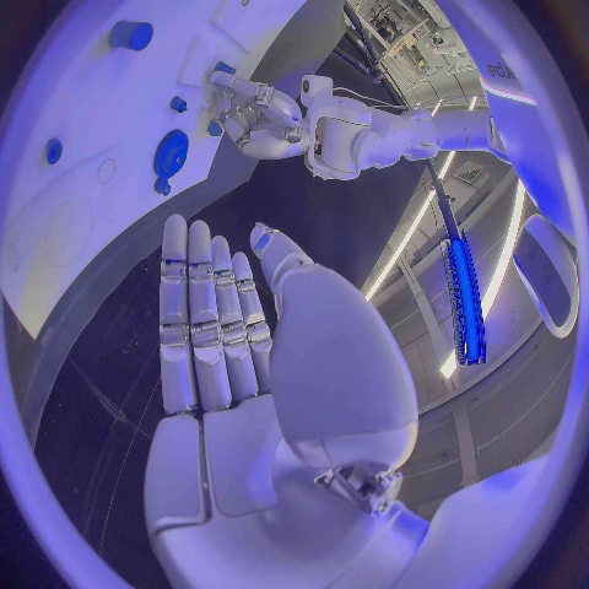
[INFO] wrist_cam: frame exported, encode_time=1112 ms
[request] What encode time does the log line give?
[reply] 1112 ms
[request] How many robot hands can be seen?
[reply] Two robot hands
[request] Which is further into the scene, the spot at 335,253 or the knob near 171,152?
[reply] the spot at 335,253
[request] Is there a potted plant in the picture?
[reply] No, there is no potted plant in view.
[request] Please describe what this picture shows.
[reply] A fisheye view shows a pale robot hand held open in the foreground while another robot hand reaches toward blue parts on a white surface, with strips of light in the room behind.
